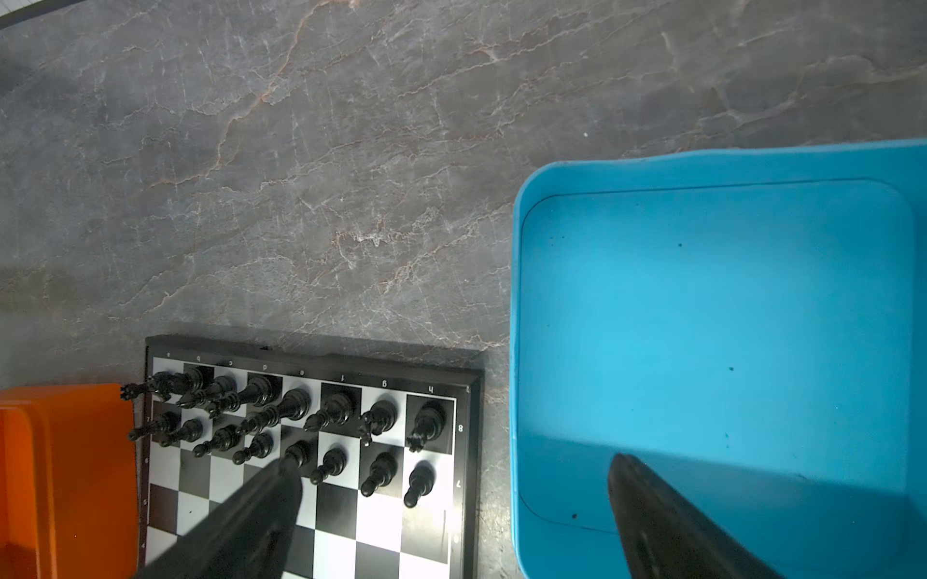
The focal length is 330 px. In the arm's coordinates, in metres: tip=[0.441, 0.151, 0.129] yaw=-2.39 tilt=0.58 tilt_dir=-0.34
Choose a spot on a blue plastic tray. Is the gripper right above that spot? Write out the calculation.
Blue plastic tray: pixel (719, 280)
Where the gripper would land: (503, 379)
Offset right in the picture ≈ 0.118 m
Offset up in the picture ≈ 0.056 m
Picture right, in the arm's axes = (cos(yaw), sin(yaw)) = (cos(-2.39), sin(-2.39)) = (-0.731, -0.683)
Picture up, in the arm's axes = (-sin(yaw), cos(yaw)) = (0.683, -0.731)
Move = offset right × picture right + offset up × picture up = 0.118 × (-0.731, -0.683) + 0.056 × (0.683, -0.731) = (-0.048, -0.122) m
New position = tip + move = (0.441, 0.151) + (-0.048, -0.122) = (0.393, 0.029) m
Distance to move = √((-0.048)² + (-0.122)²) = 0.131 m
Lined up (within 0.02 m)? 0.131 ≥ 0.02, so no
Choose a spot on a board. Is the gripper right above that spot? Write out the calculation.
Board: pixel (358, 535)
Where the gripper would land: (503, 379)
Offset right in the picture ≈ -0.094 m
Offset up in the picture ≈ -0.097 m
Picture right, in the arm's axes = (cos(yaw), sin(yaw)) = (cos(-2.39), sin(-2.39)) = (-0.731, -0.683)
Picture up, in the arm's axes = (-sin(yaw), cos(yaw)) = (0.683, -0.731)
Move = offset right × picture right + offset up × picture up = -0.094 × (-0.731, -0.683) + (-0.097) × (0.683, -0.731) = (0.002, 0.135) m
New position = tip + move = (0.441, 0.151) + (0.002, 0.135) = (0.443, 0.286) m
Distance to move = √(0.002² + 0.135²) = 0.135 m
Lined up (within 0.02 m)? 0.135 ≥ 0.02, so no
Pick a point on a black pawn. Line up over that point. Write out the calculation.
Black pawn: pixel (384, 467)
Where the gripper would land: (503, 379)
Offset right in the picture ≈ -0.072 m
Offset up in the picture ≈ -0.051 m
Picture right, in the arm's axes = (cos(yaw), sin(yaw)) = (cos(-2.39), sin(-2.39)) = (-0.731, -0.683)
Picture up, in the arm's axes = (-sin(yaw), cos(yaw)) = (0.683, -0.731)
Move = offset right × picture right + offset up × picture up = -0.072 × (-0.731, -0.683) + (-0.051) × (0.683, -0.731) = (0.018, 0.086) m
New position = tip + move = (0.441, 0.151) + (0.018, 0.086) = (0.459, 0.237) m
Distance to move = √(0.018² + 0.086²) = 0.088 m
Already lined up (within 0.02 m)? 0.088 ≥ 0.02, so no
